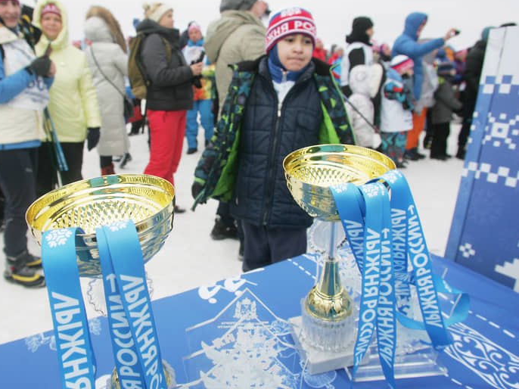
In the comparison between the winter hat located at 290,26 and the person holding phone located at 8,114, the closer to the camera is the winter hat.
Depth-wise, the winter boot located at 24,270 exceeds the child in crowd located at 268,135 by 0.55 m.
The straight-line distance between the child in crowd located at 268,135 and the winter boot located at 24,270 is 1.55 m.
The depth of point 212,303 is 1.17 m.
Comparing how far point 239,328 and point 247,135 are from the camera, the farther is point 247,135.
